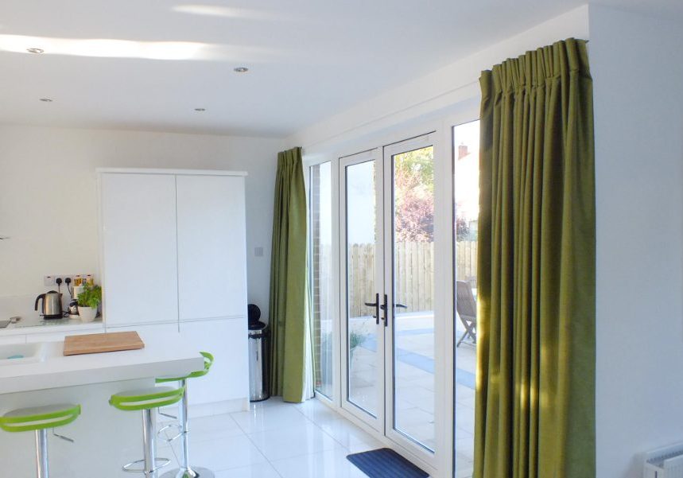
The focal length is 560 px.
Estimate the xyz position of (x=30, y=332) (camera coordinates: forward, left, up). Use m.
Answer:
(4.30, 2.41, -0.72)

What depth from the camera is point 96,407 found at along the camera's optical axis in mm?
3078

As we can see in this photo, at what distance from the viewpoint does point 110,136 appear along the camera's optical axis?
508 cm

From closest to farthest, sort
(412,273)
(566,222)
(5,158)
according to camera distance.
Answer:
(566,222) < (412,273) < (5,158)

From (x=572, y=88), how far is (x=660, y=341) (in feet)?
4.20

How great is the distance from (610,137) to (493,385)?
1282mm

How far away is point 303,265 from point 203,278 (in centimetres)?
90

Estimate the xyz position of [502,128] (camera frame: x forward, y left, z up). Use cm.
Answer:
(270, -78, 54)

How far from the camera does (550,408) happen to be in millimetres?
2398

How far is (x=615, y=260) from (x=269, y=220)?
3820mm

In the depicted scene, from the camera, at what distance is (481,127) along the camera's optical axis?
9.27 ft

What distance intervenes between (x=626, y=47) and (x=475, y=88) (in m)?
0.77

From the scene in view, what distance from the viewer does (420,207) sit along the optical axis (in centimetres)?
380

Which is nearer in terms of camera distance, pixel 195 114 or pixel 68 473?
pixel 68 473

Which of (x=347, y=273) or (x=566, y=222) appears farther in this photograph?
(x=347, y=273)

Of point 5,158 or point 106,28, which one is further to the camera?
point 5,158

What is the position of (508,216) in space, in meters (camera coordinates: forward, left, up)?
(2.64, -0.79, 0.11)

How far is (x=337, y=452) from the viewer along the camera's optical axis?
161 inches

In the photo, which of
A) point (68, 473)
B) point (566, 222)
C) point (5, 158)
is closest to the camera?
point (566, 222)

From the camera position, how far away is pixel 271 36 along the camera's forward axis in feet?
8.98

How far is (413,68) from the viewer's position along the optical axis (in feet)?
10.8

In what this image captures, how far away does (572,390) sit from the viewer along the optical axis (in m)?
2.32

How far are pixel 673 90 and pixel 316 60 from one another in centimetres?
181
